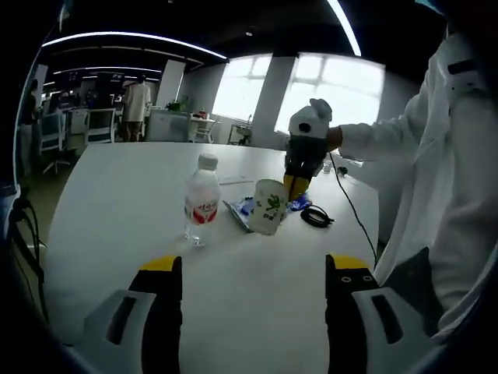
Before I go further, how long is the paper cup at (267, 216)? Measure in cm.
9.0 centimeters

